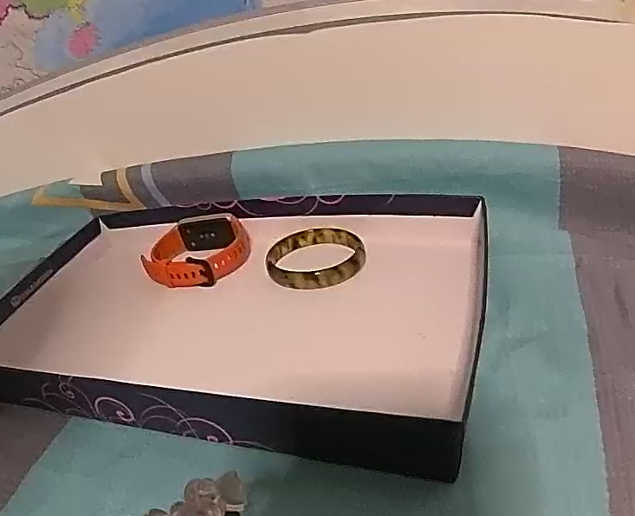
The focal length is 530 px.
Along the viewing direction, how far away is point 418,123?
Approximately 39.3 cm.
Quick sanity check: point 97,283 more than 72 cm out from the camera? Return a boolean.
false
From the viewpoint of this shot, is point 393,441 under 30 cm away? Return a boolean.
true
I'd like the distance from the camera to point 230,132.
Looks like 44.2 cm.
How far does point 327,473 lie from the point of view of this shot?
Somewhere near 19.5 cm.
